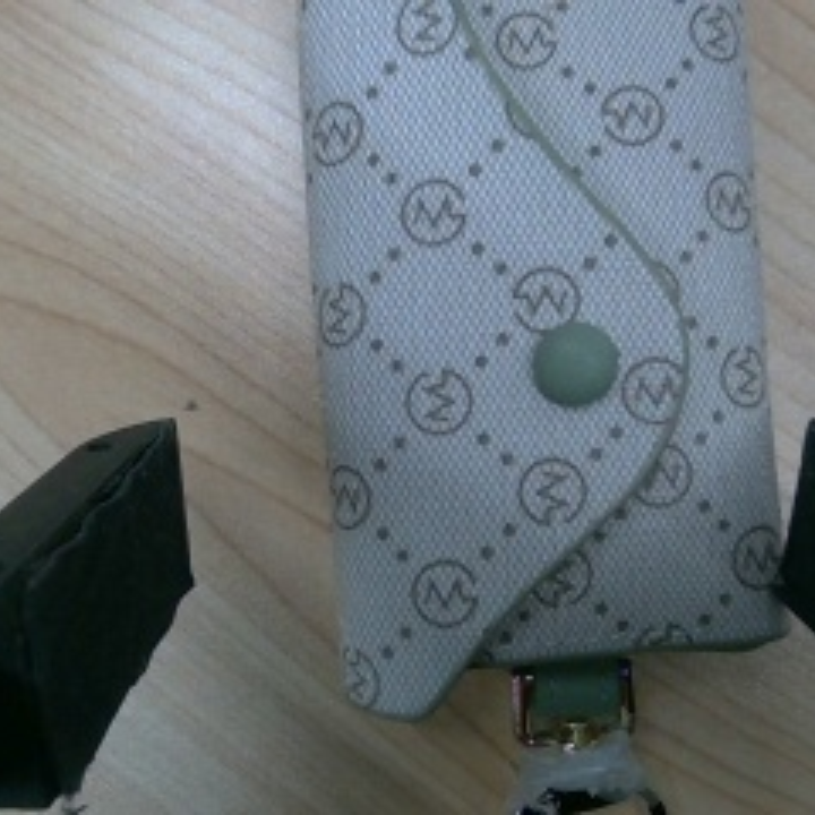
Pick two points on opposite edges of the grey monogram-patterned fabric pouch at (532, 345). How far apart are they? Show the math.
Physical span ≈ 6.1 cm
Edges: (323, 361), (763, 329)
Span in pixels = √((763 − 323)² + (361 − 329)²) = 441 px
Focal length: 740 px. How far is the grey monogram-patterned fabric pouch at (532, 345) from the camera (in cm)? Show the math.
Distance from the camera = focal length × physical span ÷ span in pixels = 740 × 6.1 ÷ 441 = 10.2 cm
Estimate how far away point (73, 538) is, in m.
0.068
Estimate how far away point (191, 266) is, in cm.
12.1
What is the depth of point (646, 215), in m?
0.100
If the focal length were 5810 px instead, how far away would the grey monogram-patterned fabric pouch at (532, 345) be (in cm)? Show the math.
Distance from the camera = focal length × physical span ÷ span in pixels = 5810 × 6.1 ÷ 441 = 80.4 cm
